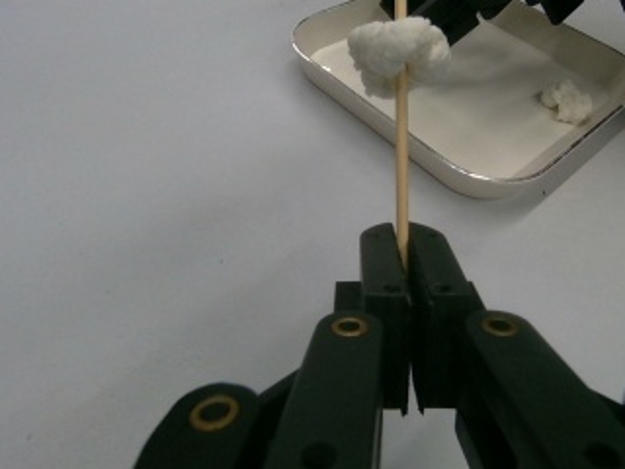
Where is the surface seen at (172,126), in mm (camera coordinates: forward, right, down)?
(205, -65, -51)

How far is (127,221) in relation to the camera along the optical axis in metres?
0.172

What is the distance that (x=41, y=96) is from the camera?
216 millimetres

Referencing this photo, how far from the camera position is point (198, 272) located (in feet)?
0.519

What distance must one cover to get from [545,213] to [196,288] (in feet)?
0.482

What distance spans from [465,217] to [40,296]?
16.1cm

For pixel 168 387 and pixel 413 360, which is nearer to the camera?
pixel 413 360

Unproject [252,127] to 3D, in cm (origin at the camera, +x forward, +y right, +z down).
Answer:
(20.5, -2.8, -5.0)

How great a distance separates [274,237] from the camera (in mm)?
168

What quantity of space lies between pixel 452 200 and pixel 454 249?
0.085 feet

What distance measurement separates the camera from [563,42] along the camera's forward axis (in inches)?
9.36

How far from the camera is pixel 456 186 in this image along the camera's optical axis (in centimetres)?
17.5

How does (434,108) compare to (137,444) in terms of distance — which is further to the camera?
(434,108)

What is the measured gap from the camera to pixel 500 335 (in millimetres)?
62

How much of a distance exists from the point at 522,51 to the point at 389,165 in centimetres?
13.5

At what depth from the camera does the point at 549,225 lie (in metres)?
0.172

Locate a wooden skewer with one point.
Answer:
(403, 161)

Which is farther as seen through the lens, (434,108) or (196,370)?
(434,108)
